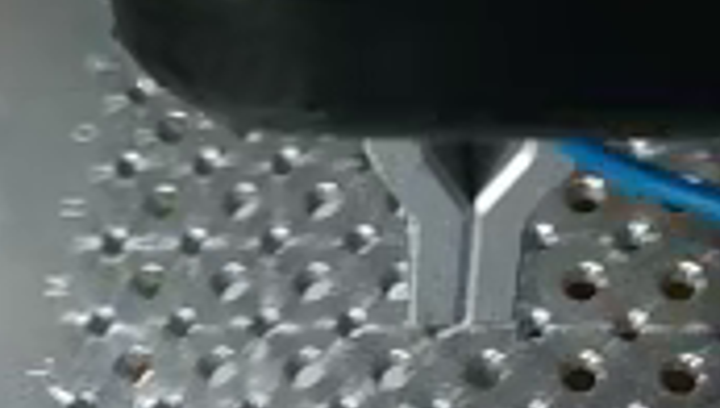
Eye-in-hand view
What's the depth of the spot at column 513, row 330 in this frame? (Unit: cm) 26.8 cm
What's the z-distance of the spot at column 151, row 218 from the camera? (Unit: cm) 30.0 cm
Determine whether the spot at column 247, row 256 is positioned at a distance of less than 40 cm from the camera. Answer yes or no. yes
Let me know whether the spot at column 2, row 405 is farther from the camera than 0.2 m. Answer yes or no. yes
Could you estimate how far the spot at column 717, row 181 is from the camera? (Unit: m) 0.270 m
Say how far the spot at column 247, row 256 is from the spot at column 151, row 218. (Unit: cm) 2.7 cm
